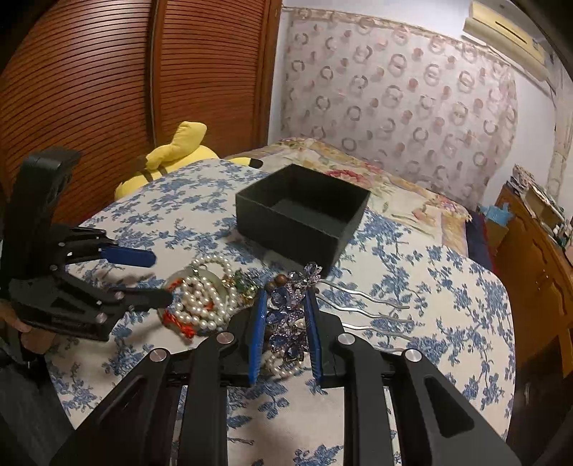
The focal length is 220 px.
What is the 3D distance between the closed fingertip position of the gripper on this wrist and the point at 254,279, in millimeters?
104

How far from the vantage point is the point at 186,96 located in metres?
0.754

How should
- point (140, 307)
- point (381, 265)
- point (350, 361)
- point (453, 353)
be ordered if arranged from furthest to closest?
point (381, 265), point (453, 353), point (140, 307), point (350, 361)

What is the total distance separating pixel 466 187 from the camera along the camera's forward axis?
147.1 centimetres

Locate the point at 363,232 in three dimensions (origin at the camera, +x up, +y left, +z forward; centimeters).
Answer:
(1.3, -11.1, 30.2)

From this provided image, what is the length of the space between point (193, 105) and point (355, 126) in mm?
1530

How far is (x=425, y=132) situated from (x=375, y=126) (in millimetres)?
479

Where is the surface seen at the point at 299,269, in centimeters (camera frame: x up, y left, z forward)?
(-3.0, -1.5, 24.1)

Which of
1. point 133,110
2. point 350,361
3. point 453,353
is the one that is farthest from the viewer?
point 133,110

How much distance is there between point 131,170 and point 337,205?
1.946ft

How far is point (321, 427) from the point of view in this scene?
12.1 centimetres

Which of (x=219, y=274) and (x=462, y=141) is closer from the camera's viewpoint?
(x=219, y=274)

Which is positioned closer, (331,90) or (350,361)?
(350,361)

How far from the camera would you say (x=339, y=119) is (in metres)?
1.831

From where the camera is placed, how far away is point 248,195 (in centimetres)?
26.2

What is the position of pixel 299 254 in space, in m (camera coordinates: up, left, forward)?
(-0.014, -0.015, 0.237)

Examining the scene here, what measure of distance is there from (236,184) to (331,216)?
17.9 cm

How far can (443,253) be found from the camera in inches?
10.94

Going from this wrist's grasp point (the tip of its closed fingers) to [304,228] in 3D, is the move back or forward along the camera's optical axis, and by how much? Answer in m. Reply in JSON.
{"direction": "forward", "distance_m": 0.083}

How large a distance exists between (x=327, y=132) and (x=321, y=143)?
0.729 m

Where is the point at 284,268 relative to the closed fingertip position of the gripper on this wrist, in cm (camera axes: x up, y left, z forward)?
(0.7, 0.2, 11.2)

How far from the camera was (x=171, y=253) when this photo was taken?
9.50 inches

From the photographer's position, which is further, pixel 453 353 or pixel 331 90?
pixel 331 90

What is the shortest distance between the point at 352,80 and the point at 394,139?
672mm

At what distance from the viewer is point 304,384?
149mm

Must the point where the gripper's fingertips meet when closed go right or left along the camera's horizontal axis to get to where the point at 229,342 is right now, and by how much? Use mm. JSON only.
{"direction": "left", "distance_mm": 22}

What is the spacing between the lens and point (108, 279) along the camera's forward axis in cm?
19.8
